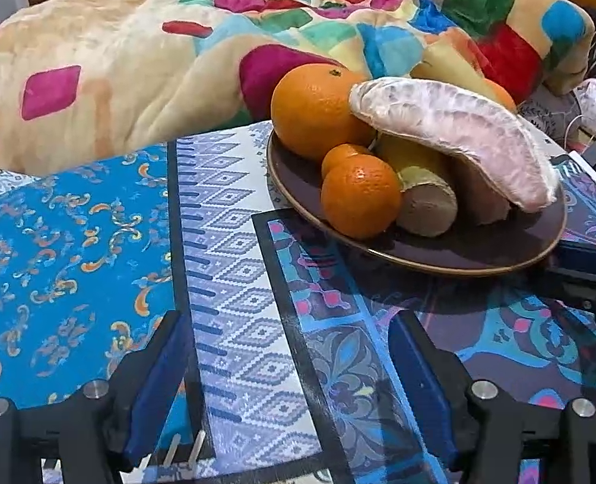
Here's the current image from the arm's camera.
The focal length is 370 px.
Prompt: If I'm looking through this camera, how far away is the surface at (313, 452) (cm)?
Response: 12.1

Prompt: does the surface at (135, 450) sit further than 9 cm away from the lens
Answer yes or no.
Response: No

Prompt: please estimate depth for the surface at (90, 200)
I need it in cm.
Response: 20.8

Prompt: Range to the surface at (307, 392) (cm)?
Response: 13.7

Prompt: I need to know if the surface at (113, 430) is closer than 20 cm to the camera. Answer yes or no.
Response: Yes

